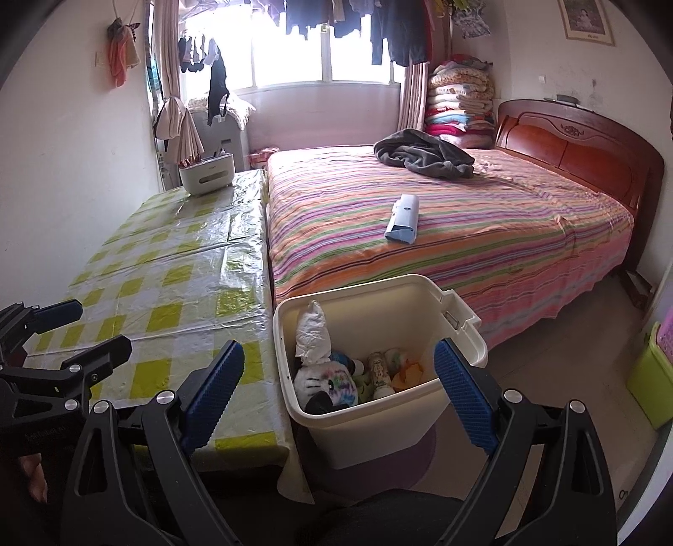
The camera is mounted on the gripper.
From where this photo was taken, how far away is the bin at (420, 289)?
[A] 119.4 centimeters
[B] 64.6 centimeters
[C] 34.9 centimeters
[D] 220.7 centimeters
C
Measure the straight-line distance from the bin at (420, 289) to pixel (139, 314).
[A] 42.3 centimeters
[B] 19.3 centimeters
A
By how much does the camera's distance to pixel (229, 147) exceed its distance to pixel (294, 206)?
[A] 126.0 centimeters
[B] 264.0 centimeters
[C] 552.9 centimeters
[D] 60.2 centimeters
A
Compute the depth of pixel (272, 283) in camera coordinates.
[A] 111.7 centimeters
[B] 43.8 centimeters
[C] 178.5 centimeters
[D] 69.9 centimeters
B
